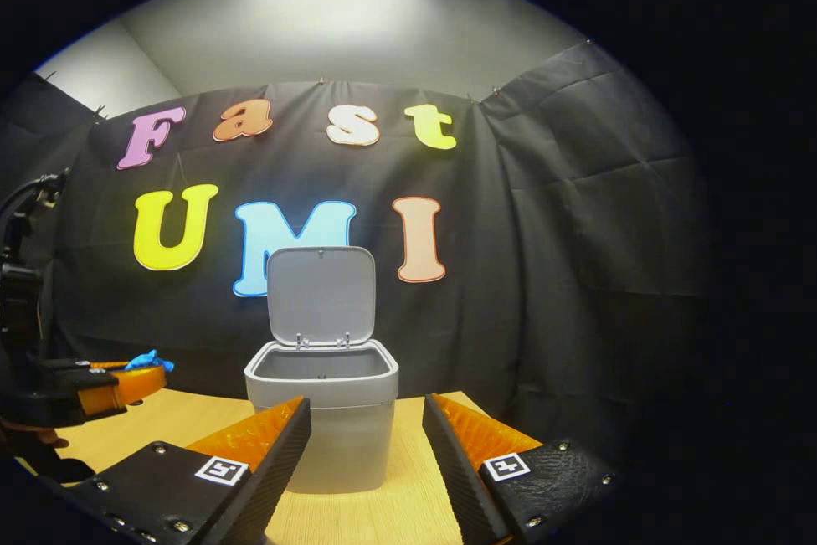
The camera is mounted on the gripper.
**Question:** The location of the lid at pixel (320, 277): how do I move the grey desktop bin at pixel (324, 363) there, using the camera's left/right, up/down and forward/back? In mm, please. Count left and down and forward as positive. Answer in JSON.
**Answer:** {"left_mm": 2, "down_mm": -183, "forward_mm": -11}

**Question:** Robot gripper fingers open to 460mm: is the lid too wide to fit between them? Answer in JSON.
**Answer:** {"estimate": false}

